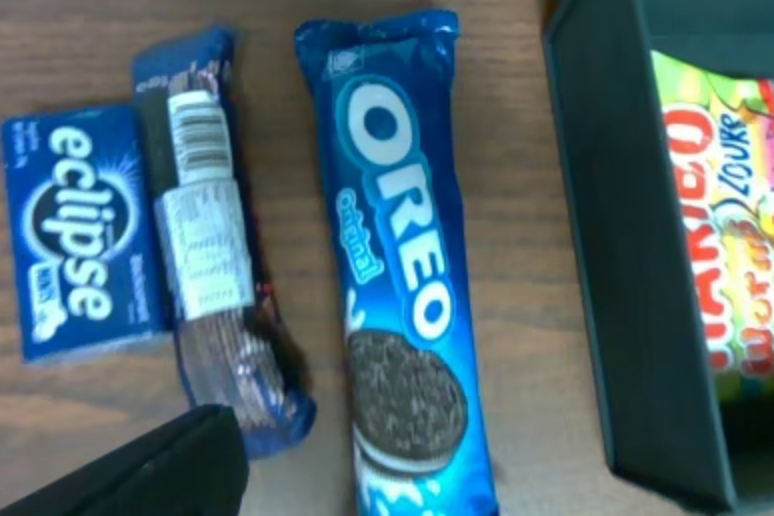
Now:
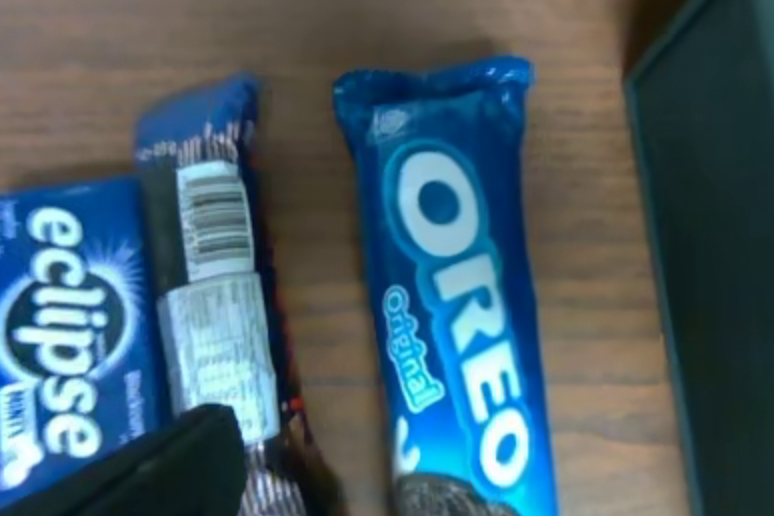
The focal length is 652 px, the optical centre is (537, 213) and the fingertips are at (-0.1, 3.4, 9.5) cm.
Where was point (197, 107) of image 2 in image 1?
[182, 50]
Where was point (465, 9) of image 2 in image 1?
out of view
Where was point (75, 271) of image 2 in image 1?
[87, 176]
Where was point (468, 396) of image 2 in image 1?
[403, 270]
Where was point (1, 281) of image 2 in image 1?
[27, 183]
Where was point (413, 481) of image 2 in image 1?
[360, 336]
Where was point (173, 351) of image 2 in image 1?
[167, 239]
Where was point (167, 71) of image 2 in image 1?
[156, 22]
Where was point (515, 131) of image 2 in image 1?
[445, 70]
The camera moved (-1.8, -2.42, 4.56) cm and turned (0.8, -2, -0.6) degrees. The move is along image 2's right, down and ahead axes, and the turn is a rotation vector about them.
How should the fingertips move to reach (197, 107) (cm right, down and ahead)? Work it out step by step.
In image 1: (182, 50)
Lens distortion: small
With the camera's turn undone = (182, 50) rotated by (-0.8, 2, 0.6) degrees = (214, 59)
Disparity in y = 59 - 107 = -48 px
Pixels from centre = 59 - 213 = -154 px
Depth = (focal length × move down - pixels from centre × move ahead) / disparity = (652 × (-2.42) - (-154) × 4.56) / (-48) = (-1577.84 - (-702.24)) / (-48) = -875.6 / (-48) = 18.2 cm
Right of the camera ≈ -9.6 cm
Down from the camera ≈ -3.0 cm
Offset = (right, down, depth) - fingertips = (-9.6, -3.0, 18.2) - (-0.1, 3.4, 9.5) = (-9.5, -6.4, 8.7) cm
Would closing now pinch that exact spot? no
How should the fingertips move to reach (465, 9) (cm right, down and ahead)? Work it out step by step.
In image 1: out of view, so can't triangulate
Depth ≈ 22.6 cm
Right of the camera = (x - centre x) × depth / focal length = (465 - 537) × 22.6 / 652 = -2.5 cm
Down from the camera = (y - centre y) × depth / focal length = (9 - 213) × 22.6 / 652 = -7.1 cm
Offset = (right, down, depth) - fingertips = (-2.5, -7.1, 22.6) - (-0.1, 3.4, 9.5) = (-2.4, -10.5, 13.1) cm
Would closing now pinch that exact spot? no
